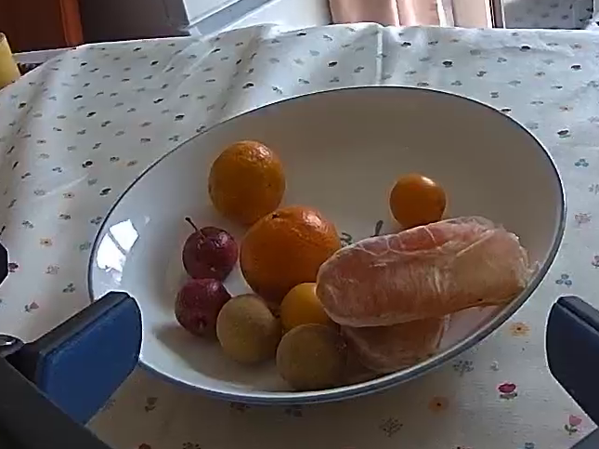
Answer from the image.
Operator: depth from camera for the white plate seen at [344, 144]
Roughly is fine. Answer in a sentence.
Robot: The distance between the lens and the white plate seen at [344, 144] is 37 centimetres.
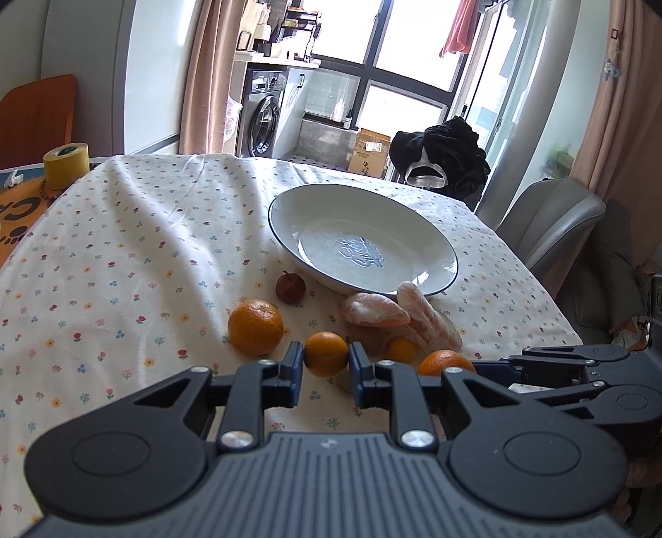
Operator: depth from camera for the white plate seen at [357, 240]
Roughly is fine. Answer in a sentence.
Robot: The distance between the lens and the white plate seen at [357, 240] is 36 centimetres.
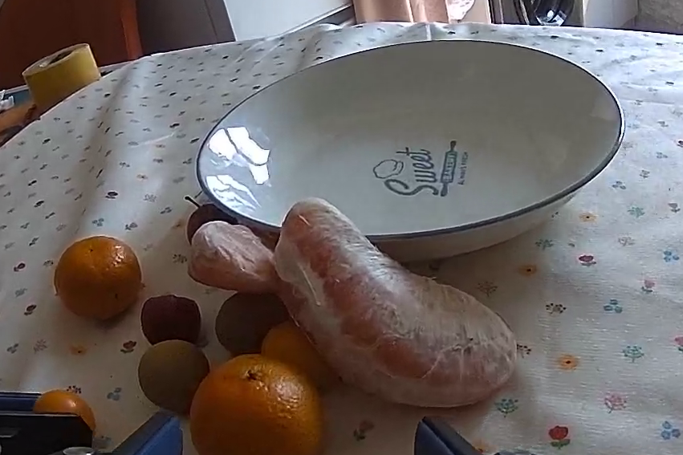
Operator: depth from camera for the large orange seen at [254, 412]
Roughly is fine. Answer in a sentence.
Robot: The distance between the lens and the large orange seen at [254, 412] is 17 centimetres.
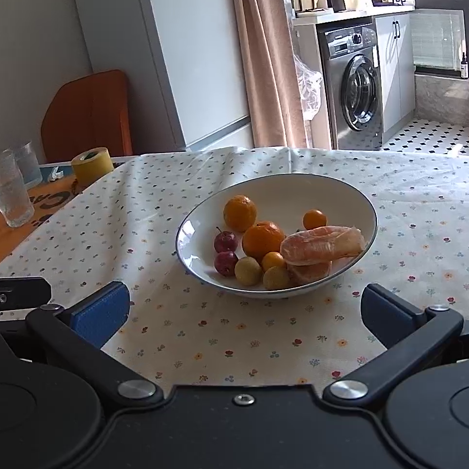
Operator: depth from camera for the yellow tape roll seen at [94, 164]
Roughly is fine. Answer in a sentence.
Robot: The distance between the lens and the yellow tape roll seen at [94, 164] is 65 centimetres.
